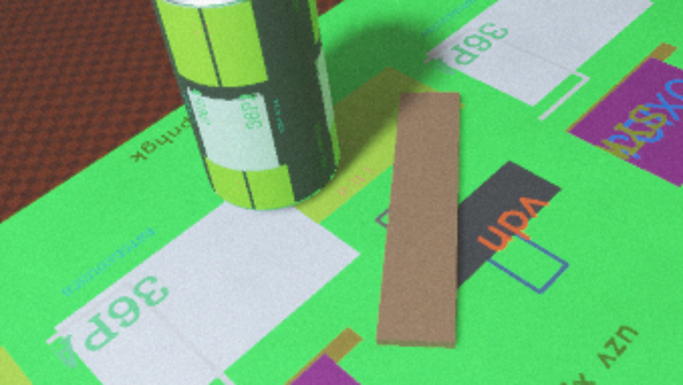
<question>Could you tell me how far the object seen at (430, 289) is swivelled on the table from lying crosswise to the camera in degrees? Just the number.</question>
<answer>83</answer>
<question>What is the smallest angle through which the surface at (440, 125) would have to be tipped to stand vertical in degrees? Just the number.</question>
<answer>90</answer>
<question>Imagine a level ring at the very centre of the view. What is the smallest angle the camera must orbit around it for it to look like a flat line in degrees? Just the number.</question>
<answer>46</answer>
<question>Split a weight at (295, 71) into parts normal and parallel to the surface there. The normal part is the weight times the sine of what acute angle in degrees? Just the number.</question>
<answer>0</answer>
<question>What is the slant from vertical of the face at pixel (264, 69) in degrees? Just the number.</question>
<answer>0</answer>
